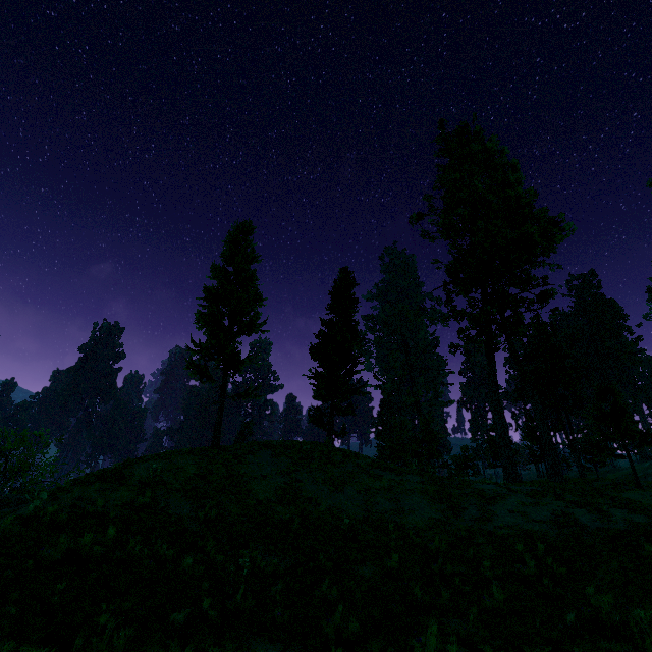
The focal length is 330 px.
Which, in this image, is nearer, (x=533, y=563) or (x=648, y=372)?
(x=533, y=563)

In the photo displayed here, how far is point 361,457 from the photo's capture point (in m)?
20.6

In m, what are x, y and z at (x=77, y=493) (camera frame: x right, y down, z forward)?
(-9.00, 6.08, 11.83)

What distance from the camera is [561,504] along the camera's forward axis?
14883mm

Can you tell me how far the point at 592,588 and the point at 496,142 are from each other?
41676mm

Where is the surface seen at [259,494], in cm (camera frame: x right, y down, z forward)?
(-285, 721, 1394)

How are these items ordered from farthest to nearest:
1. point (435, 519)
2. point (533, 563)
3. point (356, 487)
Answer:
point (356, 487)
point (435, 519)
point (533, 563)

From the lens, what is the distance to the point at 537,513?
1378 cm

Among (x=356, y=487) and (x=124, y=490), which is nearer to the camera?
(x=124, y=490)

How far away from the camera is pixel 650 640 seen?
186 inches

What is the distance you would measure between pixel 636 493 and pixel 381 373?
60.2 metres

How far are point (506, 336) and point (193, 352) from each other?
26.9 m

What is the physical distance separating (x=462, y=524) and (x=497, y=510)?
7.70 feet

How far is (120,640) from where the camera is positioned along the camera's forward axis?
4176 mm

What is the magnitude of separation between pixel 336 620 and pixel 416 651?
4.43 feet

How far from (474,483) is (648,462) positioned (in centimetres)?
5067

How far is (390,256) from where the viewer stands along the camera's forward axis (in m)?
76.2

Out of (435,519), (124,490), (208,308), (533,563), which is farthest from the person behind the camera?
(208,308)

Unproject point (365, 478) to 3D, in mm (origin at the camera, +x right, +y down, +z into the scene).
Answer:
(2085, 8095, 17328)

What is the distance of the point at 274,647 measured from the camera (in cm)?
492

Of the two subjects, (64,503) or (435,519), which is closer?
(64,503)

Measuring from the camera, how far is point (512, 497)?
15969 mm

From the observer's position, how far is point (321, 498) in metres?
14.6
